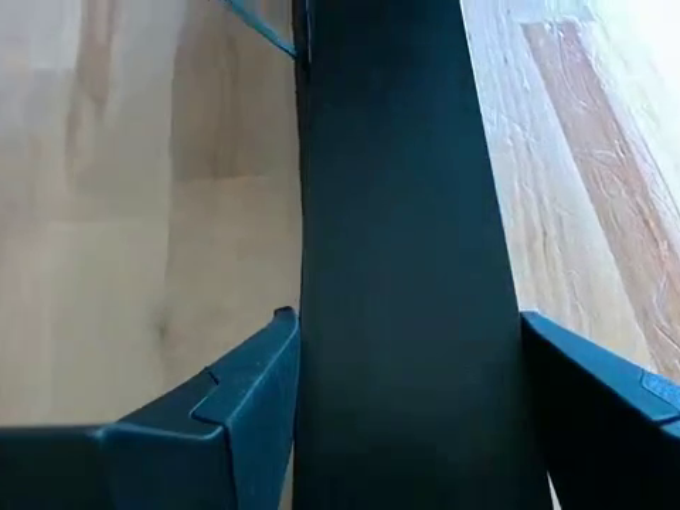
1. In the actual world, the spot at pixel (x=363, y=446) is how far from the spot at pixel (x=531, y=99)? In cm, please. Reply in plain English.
Straight line: 19.2 centimetres.
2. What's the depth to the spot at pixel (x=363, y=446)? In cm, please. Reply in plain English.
Estimated at 8.7 centimetres.
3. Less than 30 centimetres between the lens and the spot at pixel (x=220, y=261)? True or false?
true
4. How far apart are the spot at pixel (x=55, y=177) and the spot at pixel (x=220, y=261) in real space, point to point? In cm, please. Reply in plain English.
Somewhere around 8.0 centimetres.
